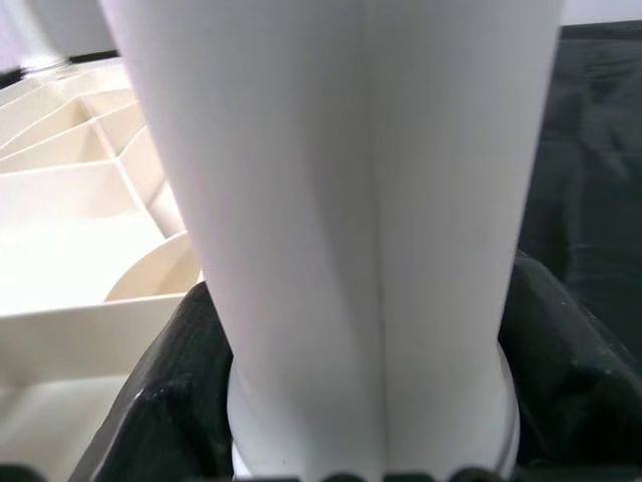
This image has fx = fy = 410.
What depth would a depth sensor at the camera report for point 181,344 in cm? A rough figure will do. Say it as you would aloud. Six centimetres
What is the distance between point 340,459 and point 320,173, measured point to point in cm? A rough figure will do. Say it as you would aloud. Four centimetres
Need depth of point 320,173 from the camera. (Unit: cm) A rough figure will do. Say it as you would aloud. Five centimetres
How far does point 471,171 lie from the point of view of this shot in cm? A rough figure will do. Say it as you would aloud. Five centimetres
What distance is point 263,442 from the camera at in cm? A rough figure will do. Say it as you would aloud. Six centimetres
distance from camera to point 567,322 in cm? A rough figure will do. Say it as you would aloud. Six centimetres
